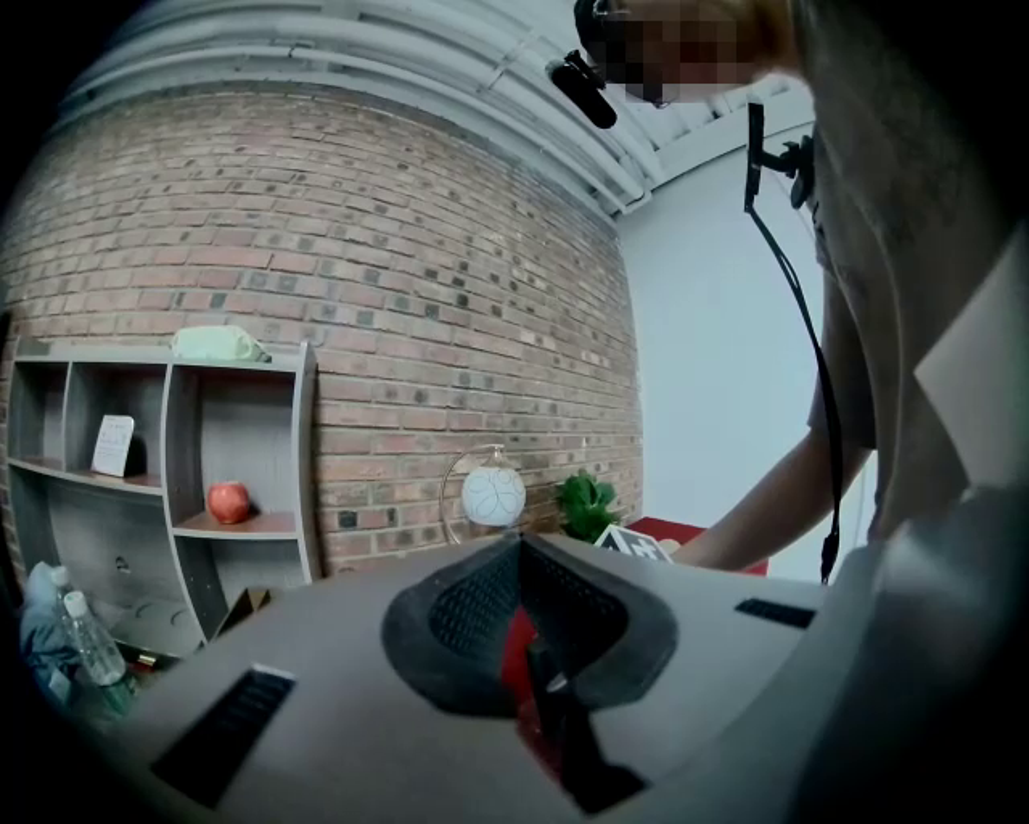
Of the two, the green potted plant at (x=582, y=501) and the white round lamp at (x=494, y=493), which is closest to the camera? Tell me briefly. Closer: the white round lamp
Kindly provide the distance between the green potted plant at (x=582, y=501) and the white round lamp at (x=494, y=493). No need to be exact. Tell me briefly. My estimate is 39 centimetres.
